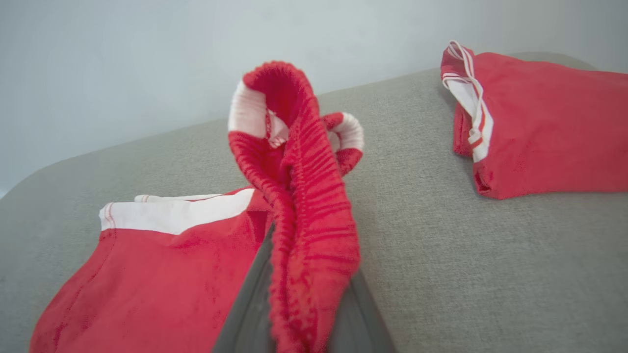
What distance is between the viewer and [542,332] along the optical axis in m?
0.128

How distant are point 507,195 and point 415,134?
0.329 feet

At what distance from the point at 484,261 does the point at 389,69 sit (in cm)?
43.4

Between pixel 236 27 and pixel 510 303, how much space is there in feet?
1.758

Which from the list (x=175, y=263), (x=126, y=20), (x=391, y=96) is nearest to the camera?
(x=175, y=263)

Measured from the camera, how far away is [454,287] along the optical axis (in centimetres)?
15.2

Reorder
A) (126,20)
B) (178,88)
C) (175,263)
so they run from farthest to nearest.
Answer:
(178,88), (126,20), (175,263)

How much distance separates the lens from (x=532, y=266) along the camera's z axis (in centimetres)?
14.8

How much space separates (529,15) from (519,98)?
357 millimetres

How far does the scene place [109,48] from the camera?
45.2 cm

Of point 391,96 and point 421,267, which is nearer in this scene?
point 421,267

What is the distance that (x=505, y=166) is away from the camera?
17.0 cm

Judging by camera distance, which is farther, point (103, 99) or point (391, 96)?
point (103, 99)

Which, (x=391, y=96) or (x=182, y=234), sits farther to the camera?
(x=391, y=96)

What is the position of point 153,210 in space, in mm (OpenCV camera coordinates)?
(-161, 15, 235)

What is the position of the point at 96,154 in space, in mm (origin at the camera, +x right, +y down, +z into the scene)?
(-386, -73, 409)

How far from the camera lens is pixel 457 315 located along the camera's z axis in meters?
0.142

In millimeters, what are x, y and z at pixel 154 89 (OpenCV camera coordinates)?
(-355, -234, 517)

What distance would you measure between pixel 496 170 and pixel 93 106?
2.575 feet

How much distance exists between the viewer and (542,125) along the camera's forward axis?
7.07 inches

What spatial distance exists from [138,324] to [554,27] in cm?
72.8

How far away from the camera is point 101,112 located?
559 millimetres

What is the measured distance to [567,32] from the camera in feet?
1.321
